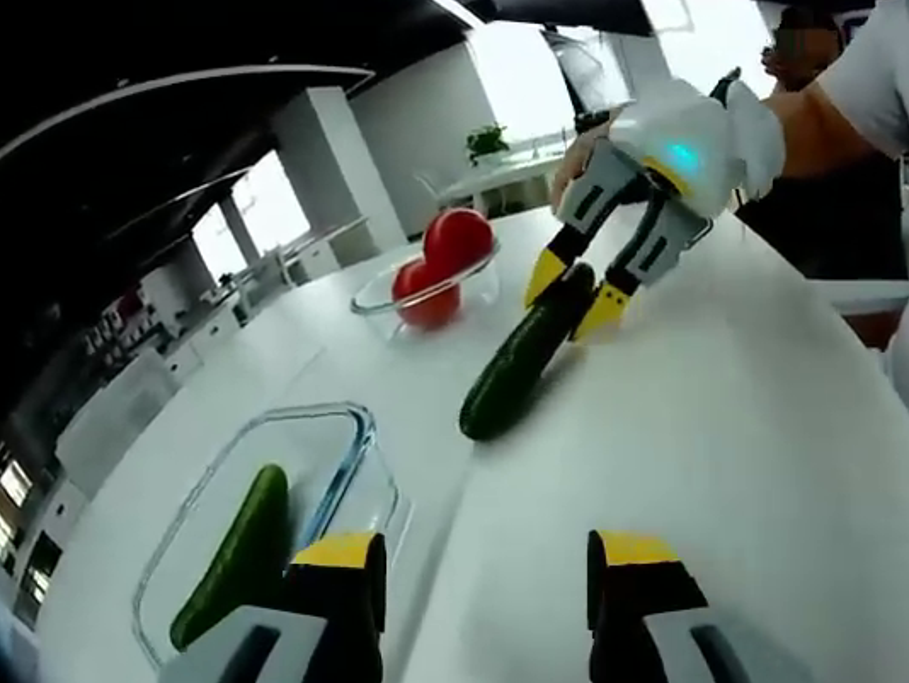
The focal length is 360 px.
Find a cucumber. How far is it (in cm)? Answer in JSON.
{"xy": [497, 399], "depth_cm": 21.1}
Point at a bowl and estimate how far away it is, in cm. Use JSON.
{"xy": [373, 309], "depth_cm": 30.1}
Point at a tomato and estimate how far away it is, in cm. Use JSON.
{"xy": [460, 234], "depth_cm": 31.3}
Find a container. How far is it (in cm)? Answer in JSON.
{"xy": [324, 445], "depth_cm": 27.1}
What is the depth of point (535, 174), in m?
1.835
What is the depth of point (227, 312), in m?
1.944
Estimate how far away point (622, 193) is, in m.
0.203
